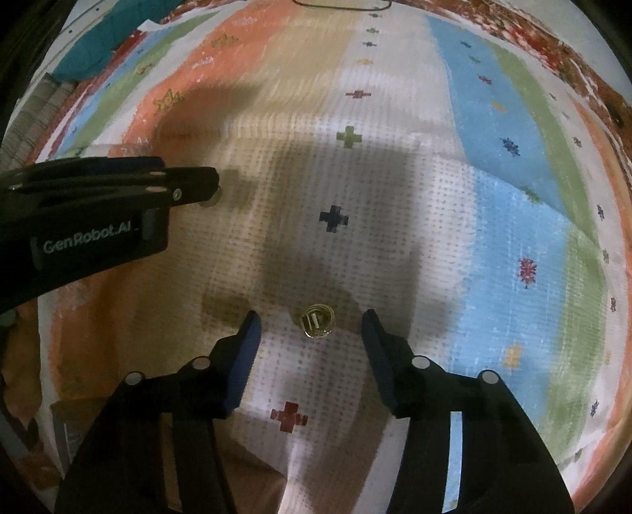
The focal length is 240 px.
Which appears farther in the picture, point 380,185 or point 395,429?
point 380,185

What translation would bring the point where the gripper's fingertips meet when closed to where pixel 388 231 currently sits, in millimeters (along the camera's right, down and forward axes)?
(40, -52, 4)

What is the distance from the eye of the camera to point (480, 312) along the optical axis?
0.117 metres

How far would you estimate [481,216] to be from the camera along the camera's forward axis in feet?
0.408

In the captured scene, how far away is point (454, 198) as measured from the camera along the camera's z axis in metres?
0.128

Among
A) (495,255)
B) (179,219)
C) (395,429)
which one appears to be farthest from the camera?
(179,219)

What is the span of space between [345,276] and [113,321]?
0.167 meters

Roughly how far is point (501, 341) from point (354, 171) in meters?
0.144

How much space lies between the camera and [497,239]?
4.84 inches

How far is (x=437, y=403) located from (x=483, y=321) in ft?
0.287

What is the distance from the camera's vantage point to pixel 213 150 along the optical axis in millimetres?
158

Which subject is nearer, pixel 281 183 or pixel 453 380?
pixel 453 380

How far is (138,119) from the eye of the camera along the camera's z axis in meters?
0.177

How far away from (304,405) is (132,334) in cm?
12.4

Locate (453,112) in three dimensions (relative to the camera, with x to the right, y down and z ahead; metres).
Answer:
(0.119, -0.126, 0.157)

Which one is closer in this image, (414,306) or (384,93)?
(414,306)

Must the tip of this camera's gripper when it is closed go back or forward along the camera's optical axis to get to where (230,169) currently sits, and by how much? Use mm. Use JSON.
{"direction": "forward", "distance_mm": 24}

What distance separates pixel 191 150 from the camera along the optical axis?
161 mm

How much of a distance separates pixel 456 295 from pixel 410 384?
74mm

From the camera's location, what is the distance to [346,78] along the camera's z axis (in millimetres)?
170

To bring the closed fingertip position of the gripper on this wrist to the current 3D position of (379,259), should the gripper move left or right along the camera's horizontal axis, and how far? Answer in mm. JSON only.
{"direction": "right", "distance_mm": 34}

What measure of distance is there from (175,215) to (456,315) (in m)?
0.190

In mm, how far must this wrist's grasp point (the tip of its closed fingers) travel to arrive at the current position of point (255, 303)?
36

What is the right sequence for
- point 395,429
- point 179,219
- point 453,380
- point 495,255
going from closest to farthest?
point 453,380, point 395,429, point 495,255, point 179,219

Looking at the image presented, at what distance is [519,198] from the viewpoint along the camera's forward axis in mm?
126

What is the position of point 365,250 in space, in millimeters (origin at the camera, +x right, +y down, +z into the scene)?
(28, -5, 133)

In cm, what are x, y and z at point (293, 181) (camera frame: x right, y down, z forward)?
(-1.4, -4.8, 14.6)
